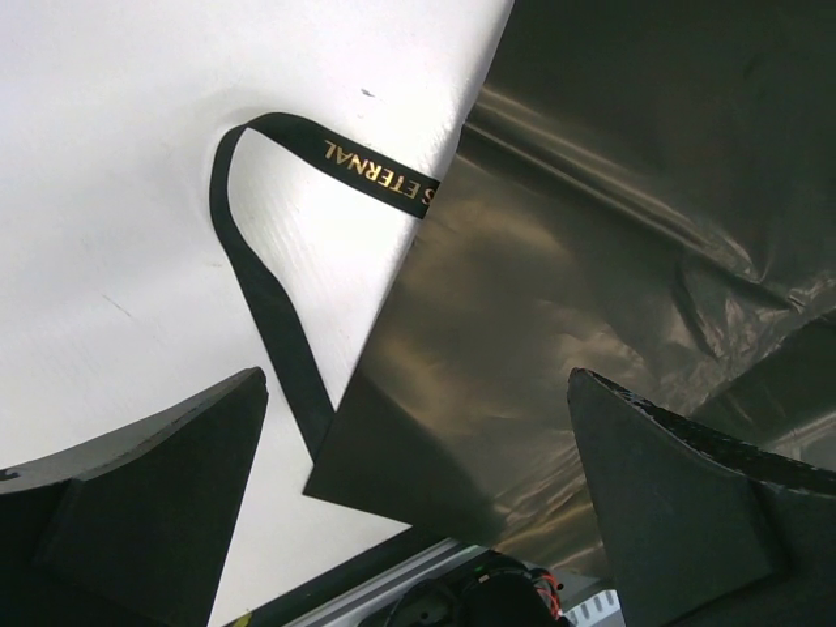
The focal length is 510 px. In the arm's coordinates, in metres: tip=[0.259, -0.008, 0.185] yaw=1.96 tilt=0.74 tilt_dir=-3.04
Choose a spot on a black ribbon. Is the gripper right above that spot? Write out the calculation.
Black ribbon: pixel (367, 170)
Spot straight below the gripper: (348, 300)
Gap right in the picture ≈ 0.012 m
Gap up in the picture ≈ 0.076 m
Picture right, in the arm's axes = (cos(yaw), sin(yaw)) = (cos(1.96), sin(1.96)) = (-0.379, 0.925)
Picture up, in the arm's axes = (-sin(yaw), cos(yaw)) = (-0.925, -0.379)
Move = gap right × picture right + gap up × picture up = 0.012 × (-0.379, 0.925) + 0.076 × (-0.925, -0.379) = (-0.075, -0.018) m
Goal = tip + move = (0.259, -0.008) + (-0.075, -0.018) = (0.184, -0.026) m
Length of the move = √((-0.075)² + (-0.018)²) = 0.077 m
Lined up (within 0.02 m)? 0.077 ≥ 0.02, so no
